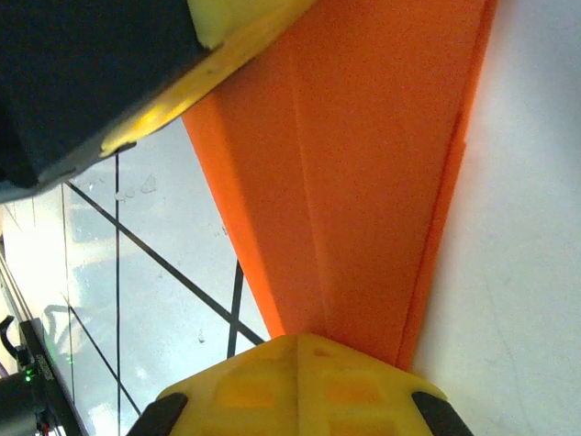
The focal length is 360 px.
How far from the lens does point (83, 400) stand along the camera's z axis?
0.284 metres

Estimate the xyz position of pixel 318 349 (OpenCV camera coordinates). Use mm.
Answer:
(6, 29, 81)

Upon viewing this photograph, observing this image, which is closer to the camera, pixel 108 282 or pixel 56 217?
pixel 108 282

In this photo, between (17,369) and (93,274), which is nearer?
(93,274)

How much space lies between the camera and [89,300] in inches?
9.26

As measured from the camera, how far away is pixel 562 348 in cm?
5.6

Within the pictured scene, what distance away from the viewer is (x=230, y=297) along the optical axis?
0.119 meters

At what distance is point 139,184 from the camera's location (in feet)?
0.520

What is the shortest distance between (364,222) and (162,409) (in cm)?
5.0

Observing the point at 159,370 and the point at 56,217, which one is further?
the point at 56,217

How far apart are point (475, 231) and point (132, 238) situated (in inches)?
5.98

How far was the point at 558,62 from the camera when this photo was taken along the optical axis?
52mm

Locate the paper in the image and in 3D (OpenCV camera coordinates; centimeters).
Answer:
[363,181], at (1.5, -0.7, 7.3)

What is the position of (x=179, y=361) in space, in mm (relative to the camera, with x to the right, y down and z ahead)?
(-47, 60, 151)

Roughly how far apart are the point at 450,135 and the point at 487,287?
27mm

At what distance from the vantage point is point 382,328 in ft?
0.249

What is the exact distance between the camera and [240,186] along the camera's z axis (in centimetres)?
10.1

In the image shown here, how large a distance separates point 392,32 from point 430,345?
59 mm
